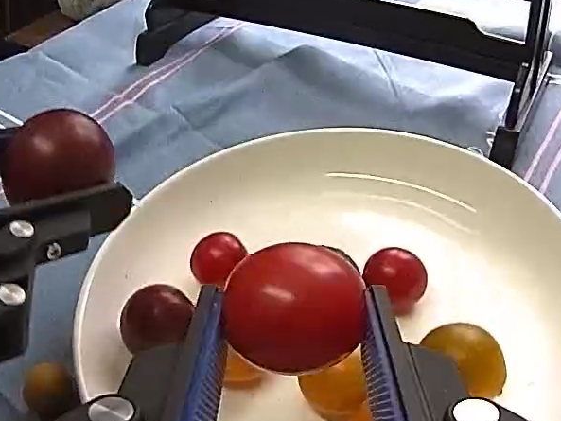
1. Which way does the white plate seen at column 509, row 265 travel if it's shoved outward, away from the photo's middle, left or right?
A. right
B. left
A
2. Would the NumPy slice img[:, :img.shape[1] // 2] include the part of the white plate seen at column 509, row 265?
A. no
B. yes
A
